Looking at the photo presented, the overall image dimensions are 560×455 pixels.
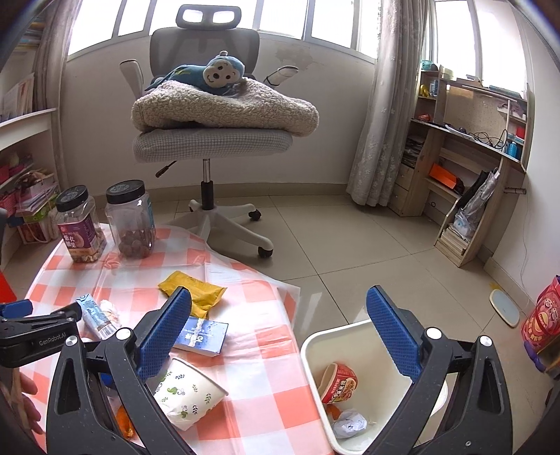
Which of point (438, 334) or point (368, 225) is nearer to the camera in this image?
point (438, 334)

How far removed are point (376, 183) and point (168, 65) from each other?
1349 mm

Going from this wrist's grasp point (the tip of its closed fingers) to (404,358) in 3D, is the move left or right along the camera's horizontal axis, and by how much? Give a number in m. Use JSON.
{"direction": "right", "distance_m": 0.049}

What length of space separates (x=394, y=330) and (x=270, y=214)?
1.140 m

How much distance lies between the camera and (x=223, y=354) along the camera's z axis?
10.68 inches

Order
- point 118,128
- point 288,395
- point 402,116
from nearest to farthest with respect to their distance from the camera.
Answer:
point 288,395, point 118,128, point 402,116

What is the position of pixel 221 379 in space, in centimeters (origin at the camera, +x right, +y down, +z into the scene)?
(-8.1, 20.6, 23.6)

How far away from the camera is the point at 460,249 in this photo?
927mm

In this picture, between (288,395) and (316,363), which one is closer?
(288,395)

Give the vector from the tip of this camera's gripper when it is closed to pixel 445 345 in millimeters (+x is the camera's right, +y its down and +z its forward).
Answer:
(60, 7, -76)

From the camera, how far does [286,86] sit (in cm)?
109.5

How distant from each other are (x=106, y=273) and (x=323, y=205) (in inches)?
49.79

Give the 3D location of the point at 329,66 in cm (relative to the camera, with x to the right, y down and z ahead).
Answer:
(31.4, -104.1, 107.2)

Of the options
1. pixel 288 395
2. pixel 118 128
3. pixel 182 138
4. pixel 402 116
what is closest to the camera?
pixel 288 395

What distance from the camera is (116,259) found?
1.271 ft

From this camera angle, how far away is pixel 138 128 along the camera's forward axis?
0.438 meters

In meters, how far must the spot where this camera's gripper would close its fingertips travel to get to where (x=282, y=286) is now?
0.333

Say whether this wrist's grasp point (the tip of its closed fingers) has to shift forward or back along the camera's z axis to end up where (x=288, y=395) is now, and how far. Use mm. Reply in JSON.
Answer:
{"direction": "forward", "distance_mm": 97}

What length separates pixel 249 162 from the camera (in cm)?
128.9

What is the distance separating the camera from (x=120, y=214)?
0.350 metres

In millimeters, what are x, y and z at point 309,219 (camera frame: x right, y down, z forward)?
(167, -53, 1208)

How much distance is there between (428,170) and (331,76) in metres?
0.945

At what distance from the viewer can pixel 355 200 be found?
136.3 cm

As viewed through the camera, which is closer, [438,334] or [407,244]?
[438,334]

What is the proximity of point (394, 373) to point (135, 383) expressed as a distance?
0.482 metres

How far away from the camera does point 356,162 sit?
1.355 m

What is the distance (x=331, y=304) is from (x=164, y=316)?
2.302 feet
